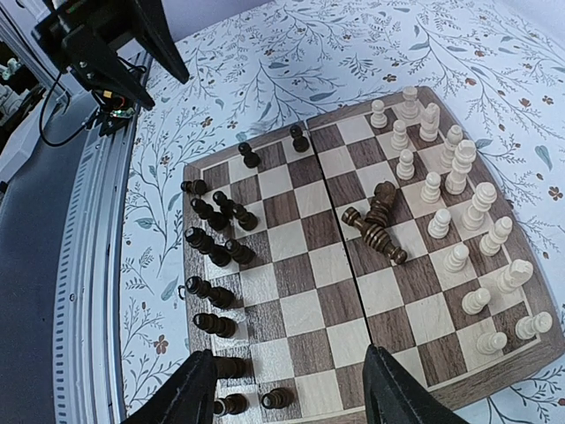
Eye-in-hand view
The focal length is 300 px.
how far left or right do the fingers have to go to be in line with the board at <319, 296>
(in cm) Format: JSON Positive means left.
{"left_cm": -2.5}
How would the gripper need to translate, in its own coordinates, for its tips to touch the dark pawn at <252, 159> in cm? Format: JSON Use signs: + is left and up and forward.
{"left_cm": 3.1, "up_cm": 0.9, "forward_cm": 21.9}
